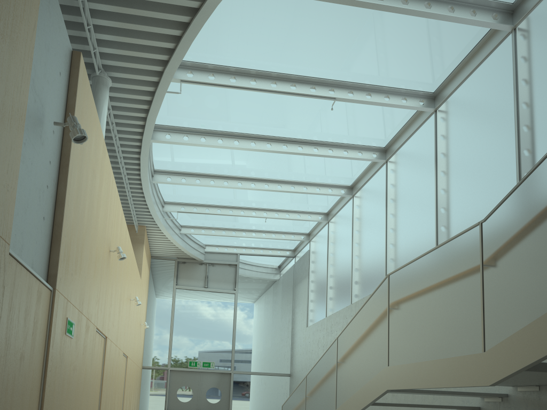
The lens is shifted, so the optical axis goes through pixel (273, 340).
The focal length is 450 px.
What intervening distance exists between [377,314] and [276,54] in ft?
12.9

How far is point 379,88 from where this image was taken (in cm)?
697

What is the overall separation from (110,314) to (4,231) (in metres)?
4.24

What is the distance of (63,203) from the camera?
3.67 meters

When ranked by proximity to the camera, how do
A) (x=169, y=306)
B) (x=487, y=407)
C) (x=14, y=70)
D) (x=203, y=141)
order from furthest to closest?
(x=169, y=306)
(x=203, y=141)
(x=487, y=407)
(x=14, y=70)

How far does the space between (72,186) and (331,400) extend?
419cm

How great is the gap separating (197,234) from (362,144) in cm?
599

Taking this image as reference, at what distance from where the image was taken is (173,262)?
14.6 meters

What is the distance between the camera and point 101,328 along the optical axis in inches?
231

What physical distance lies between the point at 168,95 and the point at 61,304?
4.78 meters

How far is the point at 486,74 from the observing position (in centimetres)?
602

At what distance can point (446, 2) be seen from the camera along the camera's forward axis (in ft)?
17.6

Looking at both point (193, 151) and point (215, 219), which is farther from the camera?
point (215, 219)

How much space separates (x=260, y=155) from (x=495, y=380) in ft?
23.9

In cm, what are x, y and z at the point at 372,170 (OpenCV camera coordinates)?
(206, -357, 949)

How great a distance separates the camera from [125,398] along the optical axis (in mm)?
9459

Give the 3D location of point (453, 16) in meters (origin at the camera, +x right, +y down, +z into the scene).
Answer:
(2.12, -3.82, 5.35)

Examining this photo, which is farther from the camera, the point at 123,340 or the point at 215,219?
the point at 215,219

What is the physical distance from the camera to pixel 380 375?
4.93m

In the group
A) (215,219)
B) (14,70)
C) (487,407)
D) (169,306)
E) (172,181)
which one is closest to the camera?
(14,70)

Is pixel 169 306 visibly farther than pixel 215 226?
Yes

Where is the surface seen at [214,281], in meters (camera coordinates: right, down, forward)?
(-1.93, -1.95, 14.84)

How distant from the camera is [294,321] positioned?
14.9m
